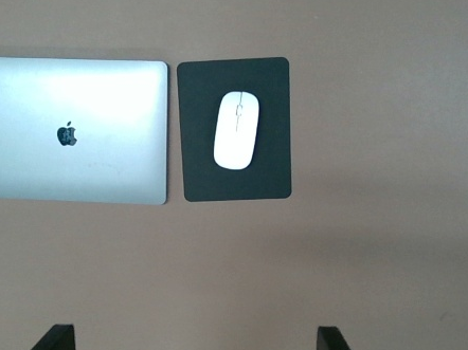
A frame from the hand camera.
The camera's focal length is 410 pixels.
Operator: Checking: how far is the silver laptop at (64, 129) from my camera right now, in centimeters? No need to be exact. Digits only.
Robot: 61
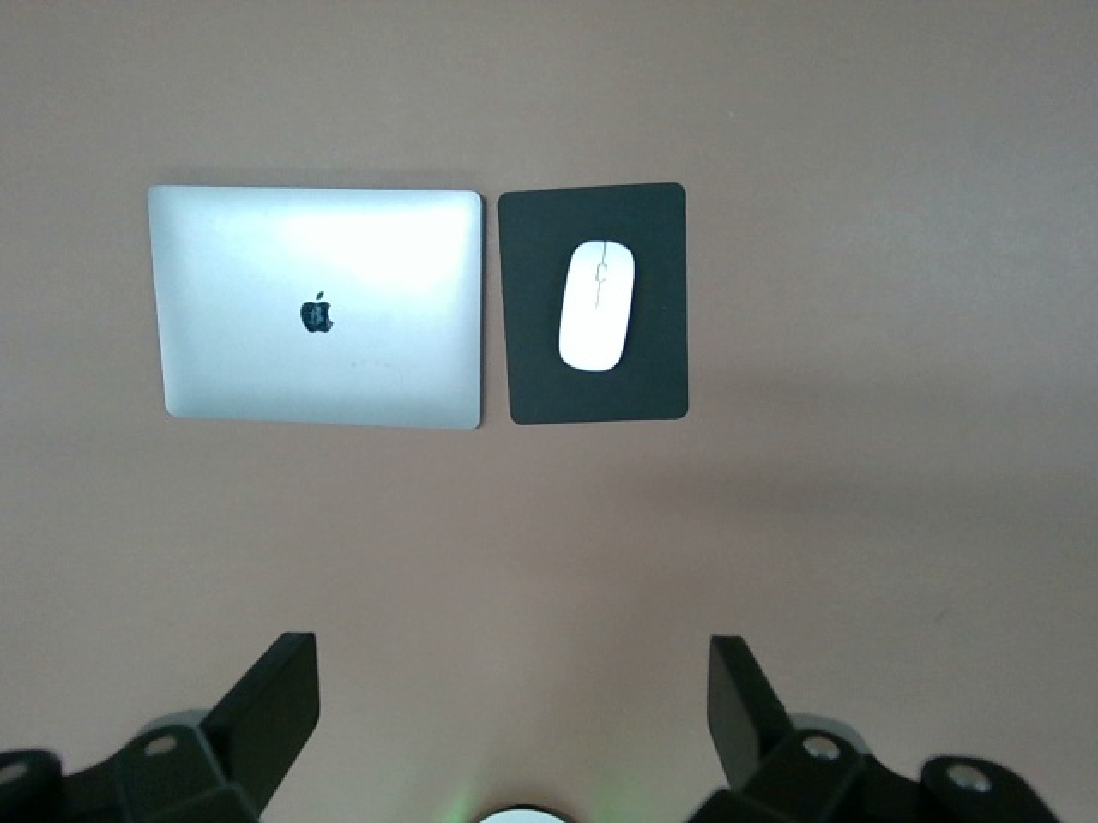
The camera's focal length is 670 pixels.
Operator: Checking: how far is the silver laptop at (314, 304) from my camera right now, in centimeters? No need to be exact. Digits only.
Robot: 60
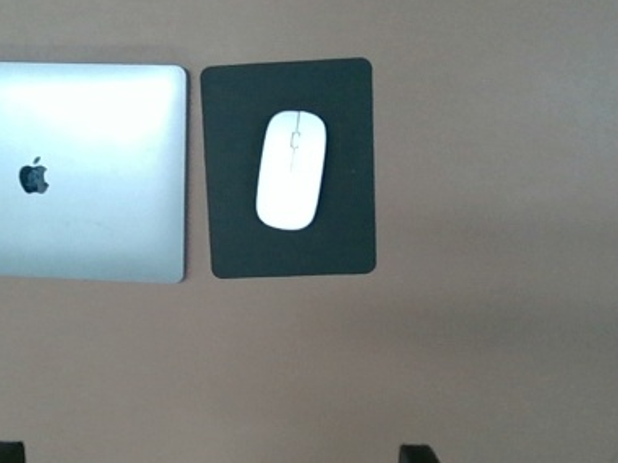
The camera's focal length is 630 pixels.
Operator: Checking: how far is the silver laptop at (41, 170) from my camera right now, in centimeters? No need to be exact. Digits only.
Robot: 62
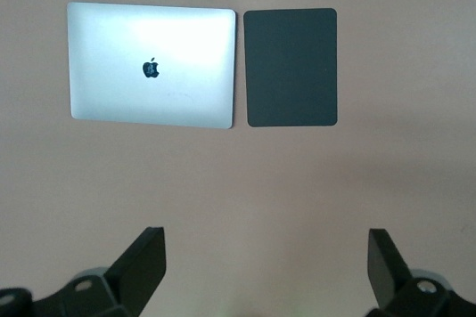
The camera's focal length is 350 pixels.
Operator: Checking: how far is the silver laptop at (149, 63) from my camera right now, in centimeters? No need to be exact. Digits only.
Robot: 62
